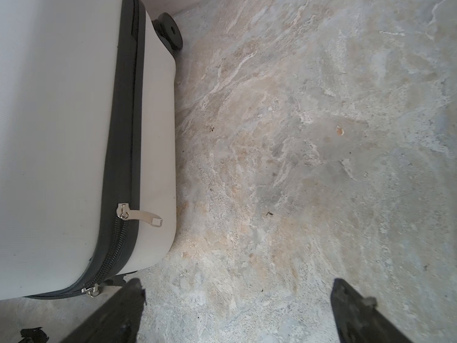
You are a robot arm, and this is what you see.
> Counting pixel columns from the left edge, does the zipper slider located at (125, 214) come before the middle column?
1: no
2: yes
2
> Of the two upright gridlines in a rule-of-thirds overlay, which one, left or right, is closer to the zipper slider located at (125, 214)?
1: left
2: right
1
